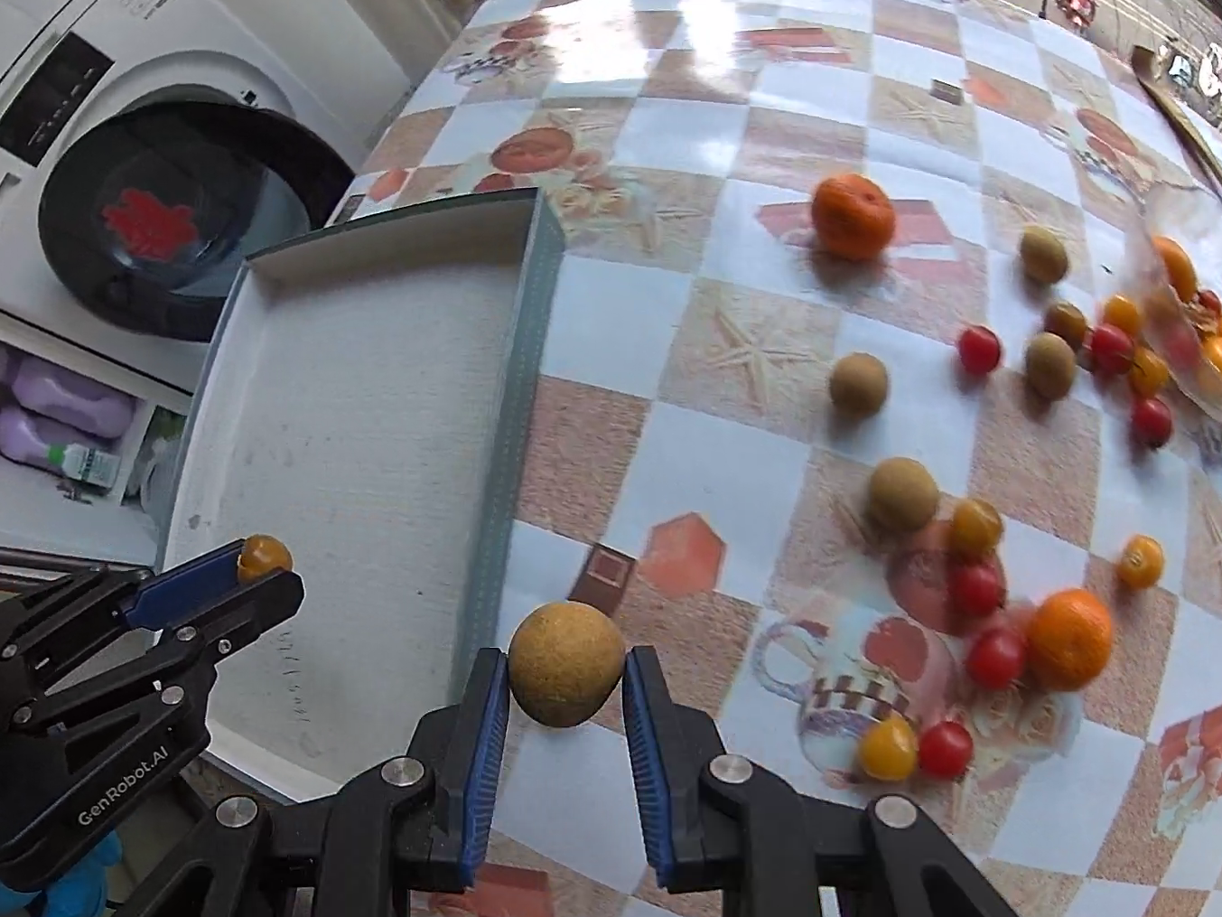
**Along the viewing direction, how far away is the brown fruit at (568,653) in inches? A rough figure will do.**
The camera is 4 in from the brown fruit at (568,653).

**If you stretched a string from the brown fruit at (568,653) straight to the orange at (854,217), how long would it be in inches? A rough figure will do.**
Around 8 in.

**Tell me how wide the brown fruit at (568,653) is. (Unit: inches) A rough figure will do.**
My estimate is 1 in.

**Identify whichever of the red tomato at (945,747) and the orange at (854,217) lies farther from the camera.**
I'd go with the orange.

